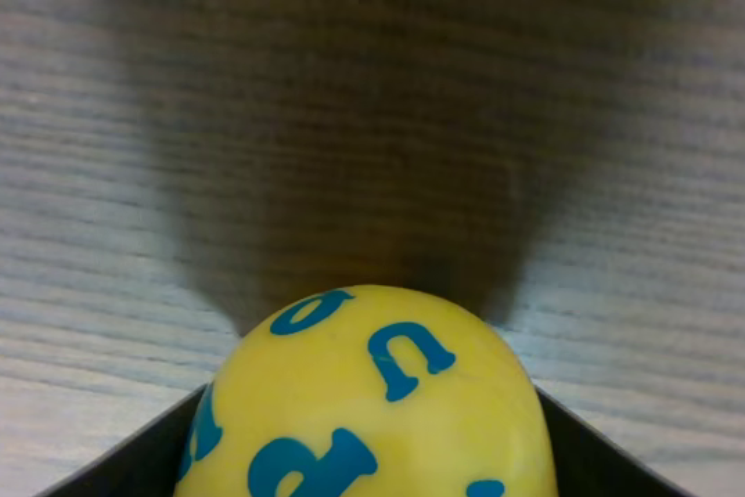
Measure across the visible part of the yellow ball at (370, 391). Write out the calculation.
True span ≈ 5.6 cm
Endpoints: (207, 391), (533, 391)
Apparent span = 533 − 207 = 326 px
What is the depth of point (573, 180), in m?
0.08
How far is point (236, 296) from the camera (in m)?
0.10
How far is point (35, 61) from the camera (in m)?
0.07
